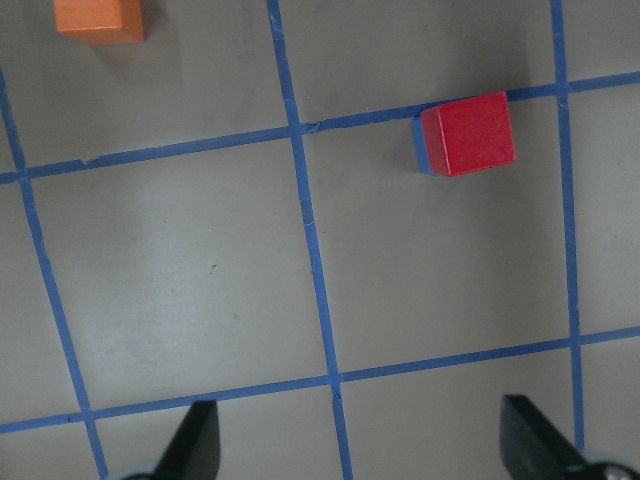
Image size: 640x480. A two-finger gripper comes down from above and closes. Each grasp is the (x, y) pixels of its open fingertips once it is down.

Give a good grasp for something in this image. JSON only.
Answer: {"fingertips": [[448, 89], [472, 180]]}

